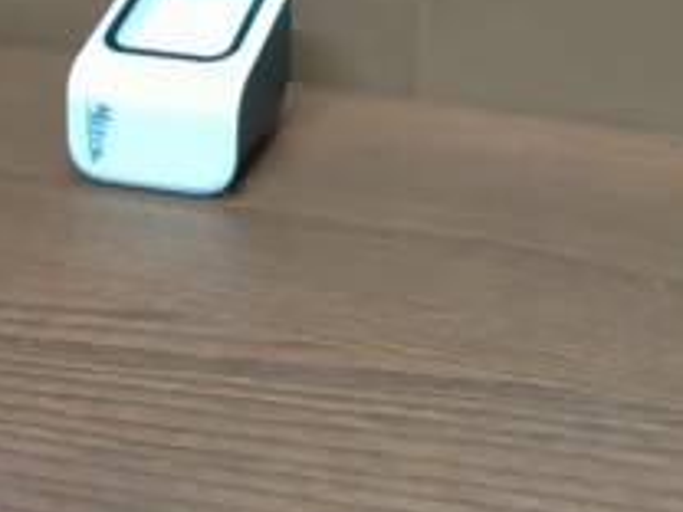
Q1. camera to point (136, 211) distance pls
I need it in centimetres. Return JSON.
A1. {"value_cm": 53}

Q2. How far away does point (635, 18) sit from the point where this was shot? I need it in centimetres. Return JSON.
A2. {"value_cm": 59}

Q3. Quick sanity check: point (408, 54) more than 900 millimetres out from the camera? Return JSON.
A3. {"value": false}

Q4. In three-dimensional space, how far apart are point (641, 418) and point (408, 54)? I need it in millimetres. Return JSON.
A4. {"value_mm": 320}

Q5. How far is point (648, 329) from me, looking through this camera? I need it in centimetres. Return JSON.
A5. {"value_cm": 44}

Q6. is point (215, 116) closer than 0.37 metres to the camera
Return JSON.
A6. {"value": false}

